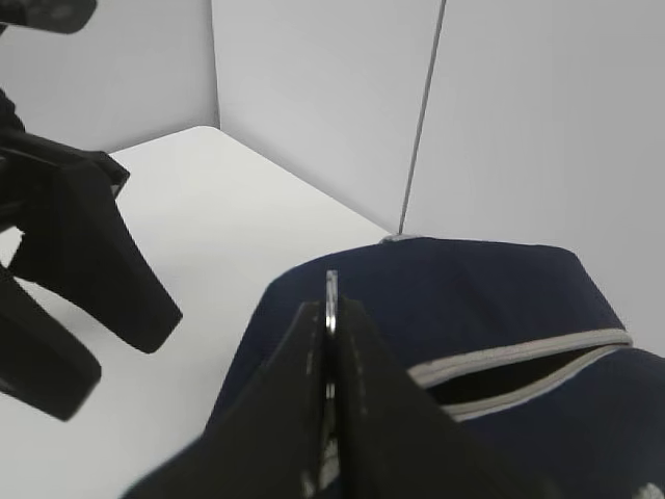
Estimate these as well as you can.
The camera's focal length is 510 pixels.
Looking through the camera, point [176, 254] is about 57.8 cm away.
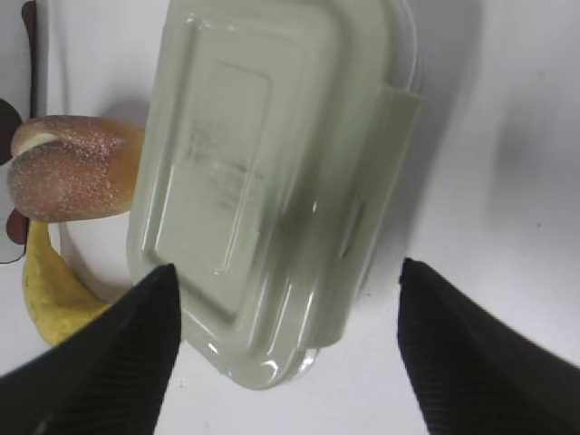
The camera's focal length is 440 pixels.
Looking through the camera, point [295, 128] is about 14.0 cm away.
